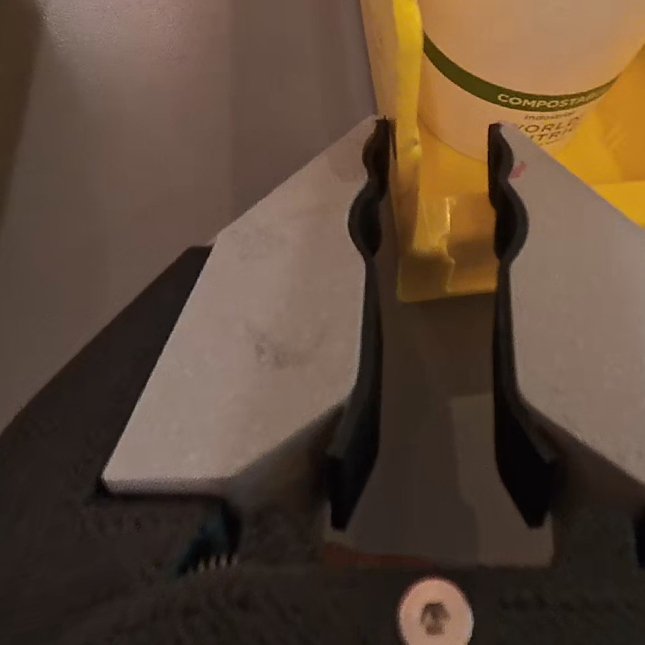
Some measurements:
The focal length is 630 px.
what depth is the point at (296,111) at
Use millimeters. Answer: Around 205 mm.
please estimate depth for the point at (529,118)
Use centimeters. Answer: 15.2 cm or so.
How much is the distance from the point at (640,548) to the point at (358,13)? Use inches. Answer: Best guess: 8.3 in.
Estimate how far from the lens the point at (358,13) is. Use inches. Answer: Its depth is about 8.7 in.
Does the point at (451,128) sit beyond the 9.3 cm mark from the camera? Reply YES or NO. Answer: YES
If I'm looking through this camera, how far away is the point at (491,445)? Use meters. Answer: Maybe 0.168 m.
